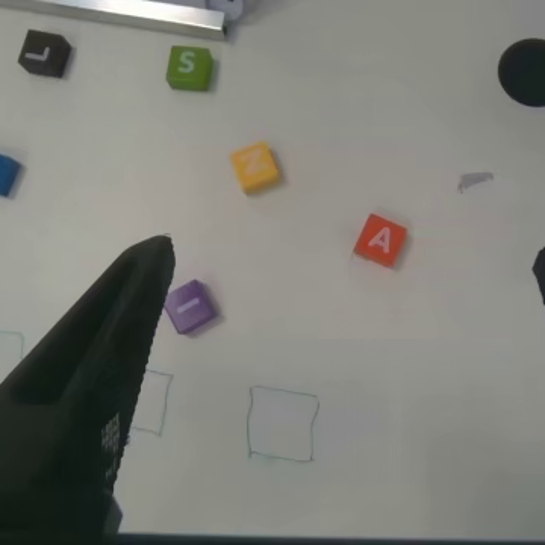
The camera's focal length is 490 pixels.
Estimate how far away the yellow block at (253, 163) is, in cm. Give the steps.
Physical span ≈ 3.4 cm
Edge pixels: (247, 147), (263, 187)
Span in pixels = √((263 − 247)² + (187 − 147)²) = 43 px
Depth = focal length × physical span ÷ span in pixels = 490 × 3.4 ÷ 43 = 38.7 cm
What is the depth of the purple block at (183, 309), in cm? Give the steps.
Physical span ≈ 3.1 cm
Edge pixels: (170, 317), (208, 296)
Span in pixels = √((208 − 170)² + (317 − 296)²) = 43 px
Depth = focal length × physical span ÷ span in pixels = 490 × 3.1 ÷ 43 = 35.3 cm
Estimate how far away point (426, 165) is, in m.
0.38
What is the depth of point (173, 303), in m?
0.35
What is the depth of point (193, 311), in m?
0.35
